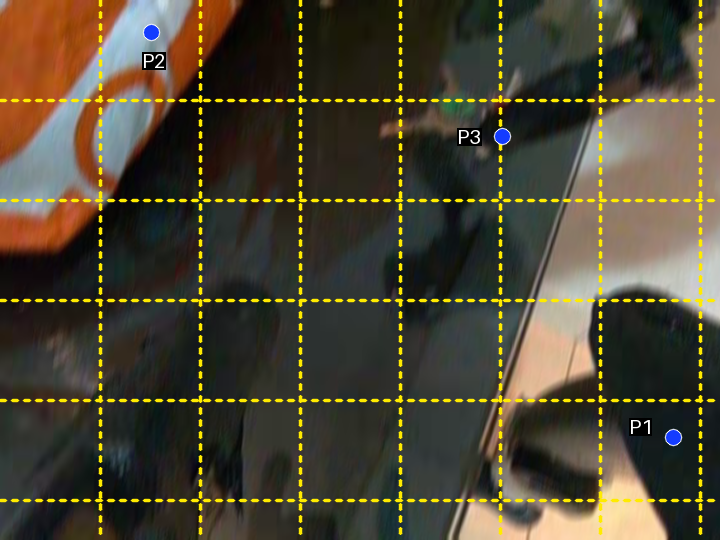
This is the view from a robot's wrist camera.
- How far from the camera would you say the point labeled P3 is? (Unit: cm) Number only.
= 22.8
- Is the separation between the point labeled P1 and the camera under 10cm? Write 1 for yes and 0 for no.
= 1
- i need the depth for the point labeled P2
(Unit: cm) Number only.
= 20.6
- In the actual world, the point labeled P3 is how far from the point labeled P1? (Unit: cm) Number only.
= 17.6
